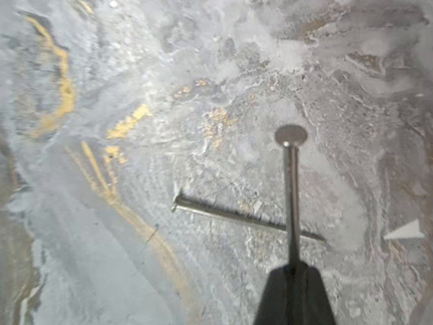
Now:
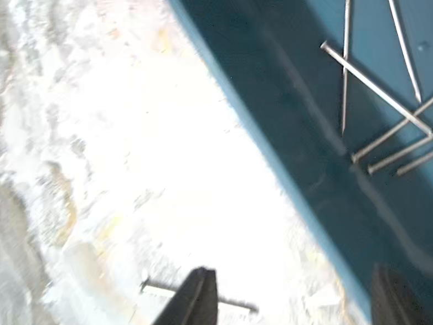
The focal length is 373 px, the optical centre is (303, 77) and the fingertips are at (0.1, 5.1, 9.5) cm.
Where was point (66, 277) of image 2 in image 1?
[51, 181]
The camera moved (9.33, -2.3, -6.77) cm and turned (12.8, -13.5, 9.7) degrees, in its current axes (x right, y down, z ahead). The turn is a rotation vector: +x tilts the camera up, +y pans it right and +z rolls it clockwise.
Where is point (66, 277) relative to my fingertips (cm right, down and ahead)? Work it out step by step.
Same point in image 1: (51, 181)
Lens distortion: small
With the camera's turn undone = (51, 181) rotated by (-12.8, 13.5, -9.7) degrees = (172, 294)
Shift in x = 172 - 66 = 106 px
Pixels from centre = 172 - 303 = -131 px
Depth = (focal length * move right - pixels from centre * move ahead) / shift = (373 * 9.33 - (-131) * (-6.77)) / 106 = (3480.09 - 886.87) / 106 = 2593.22 / 106 = 24.5 cm
Right of the camera ≈ -15.6 cm
Down from the camera ≈ 12.2 cm
Offset = (right, down, depth) - fingertips = (-15.6, 12.2, 24.5) - (0.1, 5.1, 9.5) = (-15.7, 7.1, 15.0) cm
Would the fingertips close on that exact spot? no
